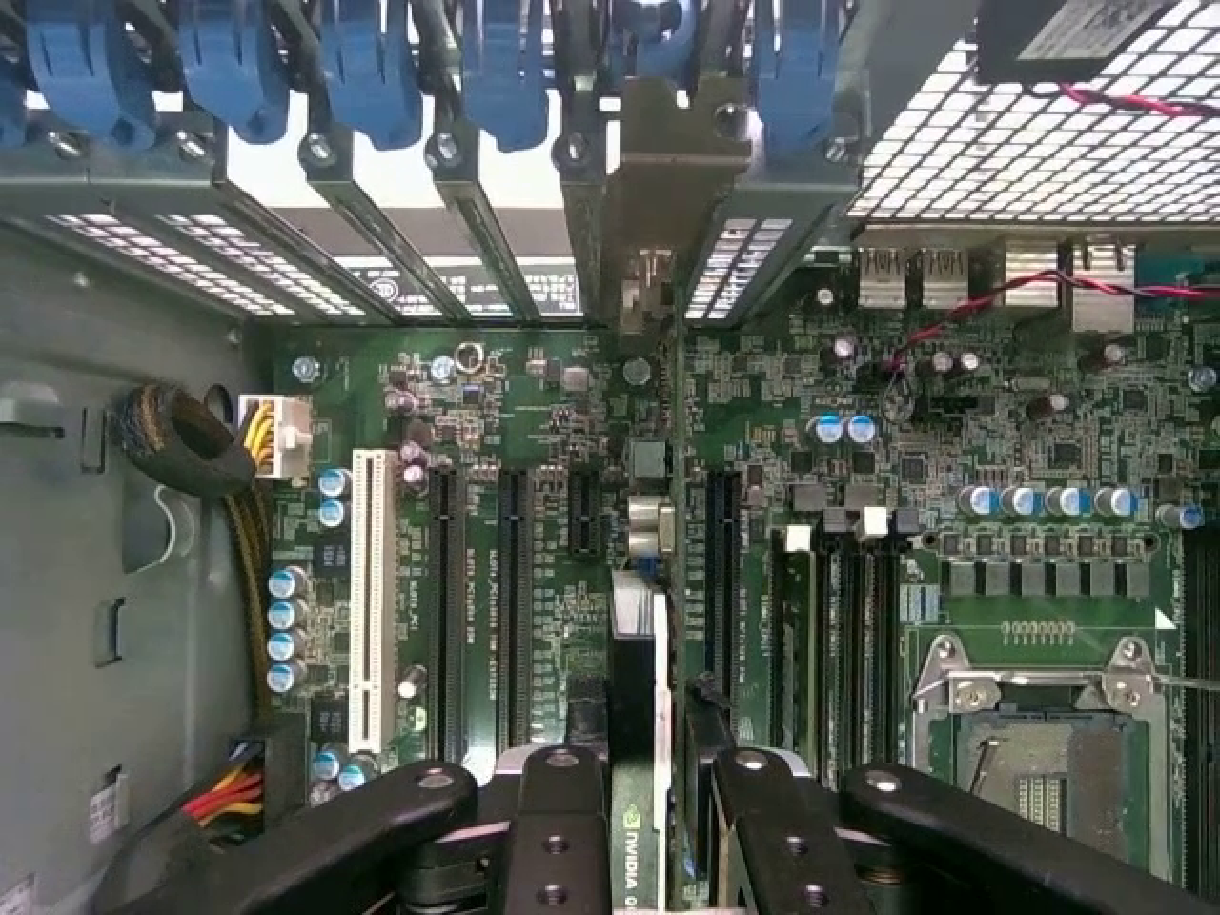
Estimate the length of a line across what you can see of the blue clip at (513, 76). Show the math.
Real span ≈ 1.2 cm
Opposite edges: (462, 76), (546, 76)
Span in pixels = 546 - 462 = 84 px
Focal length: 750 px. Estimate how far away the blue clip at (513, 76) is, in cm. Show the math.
Distance = focal length · real span / span in pixels = 750 · 1.2 / 84 = 10.7 cm
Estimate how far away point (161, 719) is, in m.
0.18
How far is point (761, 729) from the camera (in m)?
0.22
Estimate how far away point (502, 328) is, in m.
0.23
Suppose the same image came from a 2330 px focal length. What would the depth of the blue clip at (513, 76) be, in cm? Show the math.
Distance = focal length · real span / span in pixels = 2330 · 1.2 / 84 = 33.3 cm
